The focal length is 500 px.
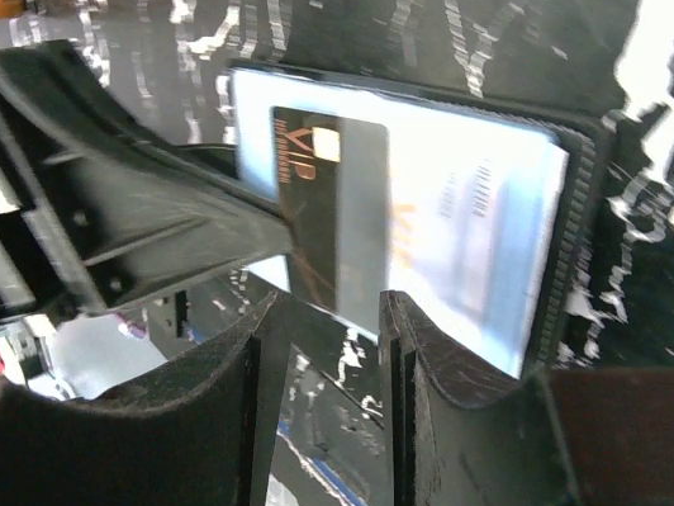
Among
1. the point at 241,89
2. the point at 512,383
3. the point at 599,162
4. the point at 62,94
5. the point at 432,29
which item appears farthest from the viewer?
the point at 241,89

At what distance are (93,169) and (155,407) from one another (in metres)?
0.147

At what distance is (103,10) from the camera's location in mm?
293

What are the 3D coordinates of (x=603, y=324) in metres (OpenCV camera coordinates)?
(0.077, 0.020, 0.139)

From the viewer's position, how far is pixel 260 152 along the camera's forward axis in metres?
0.201

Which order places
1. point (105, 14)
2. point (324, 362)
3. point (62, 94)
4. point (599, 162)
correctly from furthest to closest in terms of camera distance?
point (105, 14) → point (324, 362) → point (62, 94) → point (599, 162)

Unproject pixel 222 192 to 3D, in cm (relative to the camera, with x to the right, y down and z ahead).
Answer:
(-4.5, -2.4, 19.7)

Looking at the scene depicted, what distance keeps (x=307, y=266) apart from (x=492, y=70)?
0.110 metres

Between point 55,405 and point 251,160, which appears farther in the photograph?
point 251,160

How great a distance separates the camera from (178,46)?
0.816 ft

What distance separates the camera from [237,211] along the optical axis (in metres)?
0.197

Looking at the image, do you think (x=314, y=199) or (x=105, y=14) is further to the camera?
(x=105, y=14)

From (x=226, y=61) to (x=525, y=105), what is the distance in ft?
0.472

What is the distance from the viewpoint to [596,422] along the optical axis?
0.031 meters

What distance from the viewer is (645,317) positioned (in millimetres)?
130

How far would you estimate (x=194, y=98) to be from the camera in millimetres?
253

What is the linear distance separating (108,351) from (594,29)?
1.795 feet

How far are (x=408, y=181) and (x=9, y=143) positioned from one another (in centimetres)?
13.2

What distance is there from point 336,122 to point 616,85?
86 millimetres

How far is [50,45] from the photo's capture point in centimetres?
18.8

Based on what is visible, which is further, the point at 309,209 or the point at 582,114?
the point at 309,209

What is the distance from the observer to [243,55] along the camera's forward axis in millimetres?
215

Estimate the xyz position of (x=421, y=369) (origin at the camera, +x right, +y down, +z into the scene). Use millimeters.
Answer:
(15, 20, 86)
